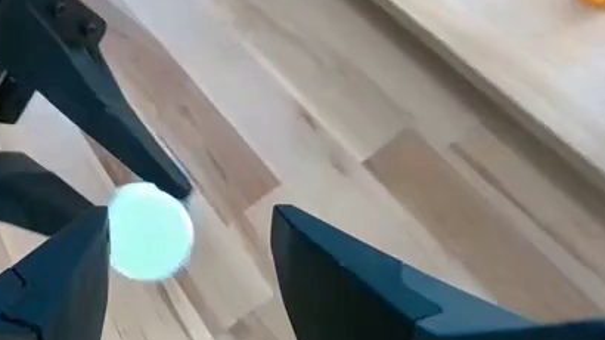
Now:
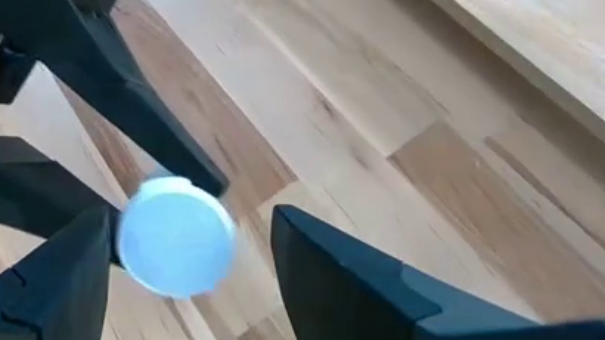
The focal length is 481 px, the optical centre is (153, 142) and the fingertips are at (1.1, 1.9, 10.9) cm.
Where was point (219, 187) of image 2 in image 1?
[183, 192]
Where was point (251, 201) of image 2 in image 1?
[239, 205]
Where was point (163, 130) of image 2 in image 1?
[136, 146]
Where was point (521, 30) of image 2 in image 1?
[475, 47]
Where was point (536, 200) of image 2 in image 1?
[495, 198]
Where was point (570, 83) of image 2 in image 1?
[520, 96]
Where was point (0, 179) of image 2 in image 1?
[7, 187]
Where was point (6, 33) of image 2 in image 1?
[8, 68]
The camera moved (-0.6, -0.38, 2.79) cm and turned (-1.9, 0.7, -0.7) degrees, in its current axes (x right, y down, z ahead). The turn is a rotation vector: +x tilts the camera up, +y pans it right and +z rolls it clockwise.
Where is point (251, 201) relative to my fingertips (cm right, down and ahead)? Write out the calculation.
Match in image 1: (239, 205)
Lens distortion: small
Without the rotation = (239, 205) rotated by (1.9, -0.7, 0.7) degrees = (232, 190)
Parallax in x = 232 - 251 = -19 px
Pixels from centre = 232 - 153 = 79 px
Depth = (focal length · move right - pixels from centre · move ahead) / parallax = (481 · (-0.6) - 79 · 2.79) / (-19) = (-288.6 - 220.41) / (-19) = -509.01 / (-19) = 26.8 cm
Right of the camera = (x - centre x) · depth / focal length = (251 - 153) · 26.8 / 481 = 5.5 cm
Down from the camera = (y - centre y) · depth / focal length = (201 - 142) · 26.8 / 481 = 3.3 cm
Offset = (right, down, depth) - fingertips = (5.5, 3.3, 26.8) - (1.1, 1.9, 10.9) = (4.4, 1.4, 15.9) cm
Is that point where the fingertips would close? no
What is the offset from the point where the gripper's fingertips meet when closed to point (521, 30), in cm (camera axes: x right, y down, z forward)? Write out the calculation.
Match in image 1: (475, 47)
Lens distortion: small
Without the rotation = (475, 47) rotated by (1.9, -0.7, 0.7) degrees = (470, 35)
Parallax in x = 470 - 521 = -51 px
Pixels from centre = 470 - 153 = 317 px
Depth = (focal length · move right - pixels from centre · move ahead) / parallax = (481 · (-0.6) - 317 · 2.79) / (-51) = (-288.6 - 884.43) / (-51) = -1173.03 / (-51) = 23.0 cm
Right of the camera ≈ 17.9 cm
Down from the camera ≈ -5.4 cm
Offset = (right, down, depth) - fingertips = (17.9, -5.4, 23.0) - (1.1, 1.9, 10.9) = (16.8, -7.3, 12.1) cm
Is that point where the fingertips would close? no
